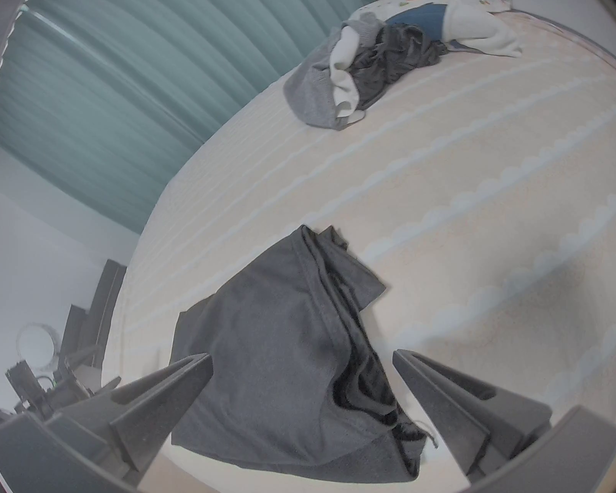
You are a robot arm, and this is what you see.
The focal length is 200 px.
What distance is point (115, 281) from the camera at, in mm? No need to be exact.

Approx. 1654 millimetres

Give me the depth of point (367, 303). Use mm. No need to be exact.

Approx. 143 millimetres

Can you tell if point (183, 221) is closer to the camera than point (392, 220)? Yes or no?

No

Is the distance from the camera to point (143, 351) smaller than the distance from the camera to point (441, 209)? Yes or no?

No

